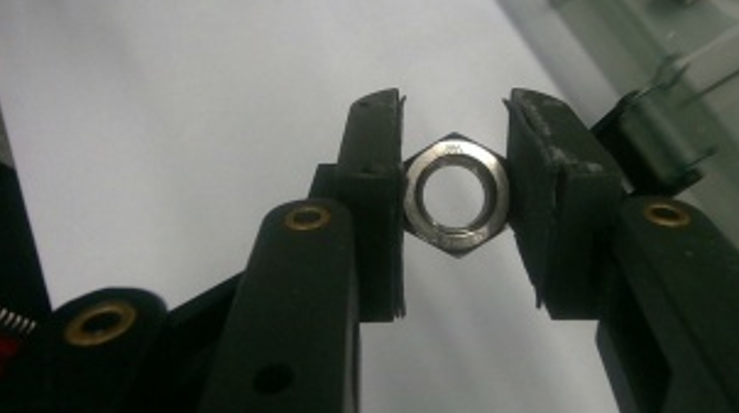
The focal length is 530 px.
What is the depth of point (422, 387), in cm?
14.8
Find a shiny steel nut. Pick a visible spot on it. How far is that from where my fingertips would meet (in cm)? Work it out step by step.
Where the fingertips would meet: at (459, 182), depth ~ 11.2 cm
Shiny steel nut: at (456, 152), depth ~ 9.3 cm
Ahead = object depth - fingertip depth = 9.3 - 11.2 = -1.9 cm
Right of the fingertips ~ -0.2 cm
Down from the fingertips ~ -0.6 cm
Distance = sqrt(ahead**2 + right**2 + down**2) = sqrt((-1.9)**2 + (-0.2)**2 + (-0.6)**2) = 2.0 cm
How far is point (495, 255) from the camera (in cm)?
15.4
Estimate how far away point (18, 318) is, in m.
0.178
